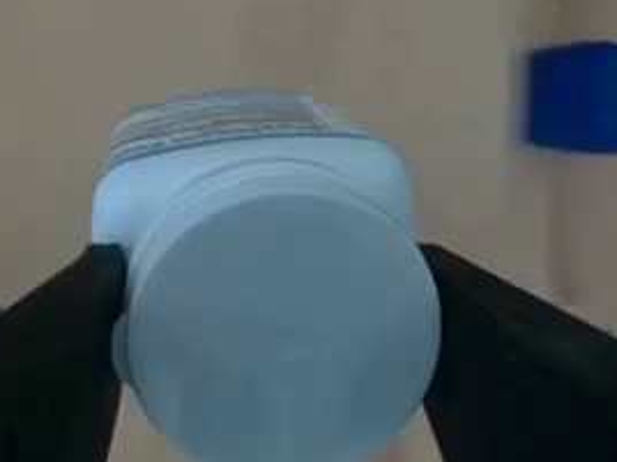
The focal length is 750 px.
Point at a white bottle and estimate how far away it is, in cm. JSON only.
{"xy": [277, 332], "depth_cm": 9.2}
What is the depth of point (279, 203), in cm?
9.1
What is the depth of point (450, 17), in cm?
34.9
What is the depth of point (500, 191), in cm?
34.6
